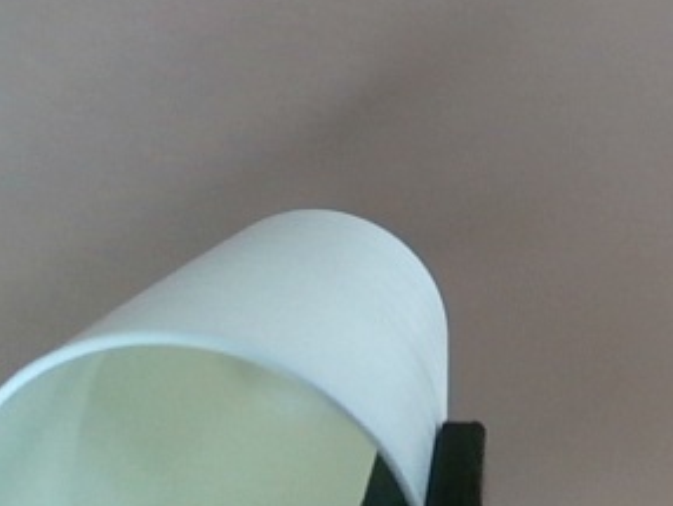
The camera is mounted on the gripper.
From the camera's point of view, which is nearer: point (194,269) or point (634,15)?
point (194,269)
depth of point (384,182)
roughly 427 mm
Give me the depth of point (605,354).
roughly 447 mm
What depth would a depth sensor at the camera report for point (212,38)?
roughly 411 mm
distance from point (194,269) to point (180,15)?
roughly 272 mm
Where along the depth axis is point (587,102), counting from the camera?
roughly 395 mm
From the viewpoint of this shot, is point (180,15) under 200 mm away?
no
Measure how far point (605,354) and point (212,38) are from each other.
roughly 241 mm
